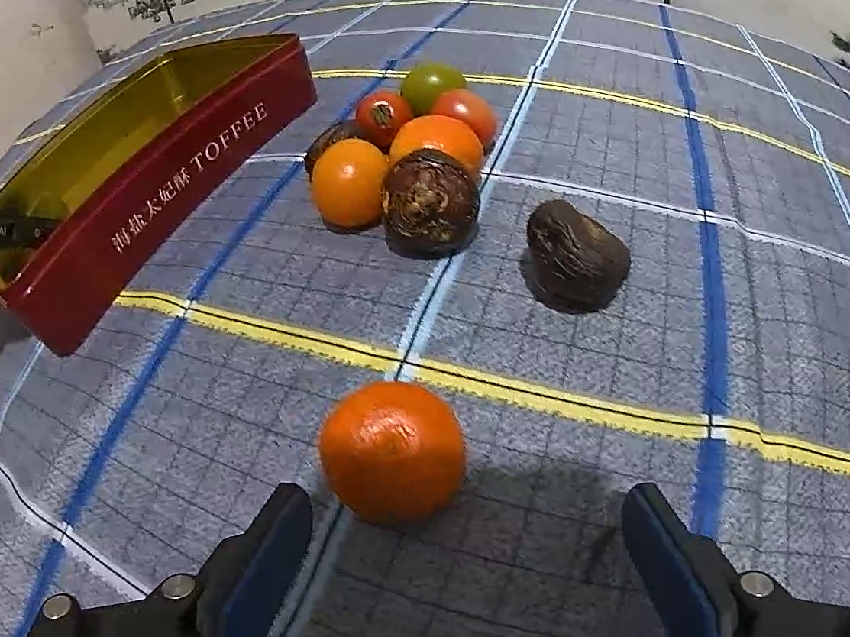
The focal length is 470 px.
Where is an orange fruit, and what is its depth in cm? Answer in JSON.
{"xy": [392, 449], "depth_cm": 11.2}
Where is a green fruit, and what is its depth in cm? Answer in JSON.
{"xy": [425, 80], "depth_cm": 21.3}
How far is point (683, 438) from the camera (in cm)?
13.8
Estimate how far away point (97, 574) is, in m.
0.116
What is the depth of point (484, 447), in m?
0.141
